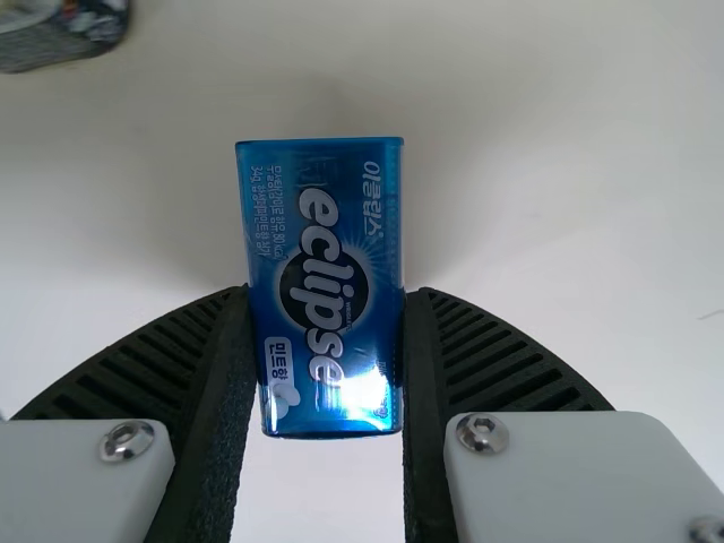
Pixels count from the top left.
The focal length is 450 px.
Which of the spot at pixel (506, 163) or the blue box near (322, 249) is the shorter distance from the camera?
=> the blue box near (322, 249)
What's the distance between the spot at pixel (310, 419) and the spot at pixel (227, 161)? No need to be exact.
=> 8 cm
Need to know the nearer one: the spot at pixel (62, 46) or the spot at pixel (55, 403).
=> the spot at pixel (55, 403)
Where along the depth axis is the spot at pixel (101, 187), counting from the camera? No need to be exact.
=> 13 cm
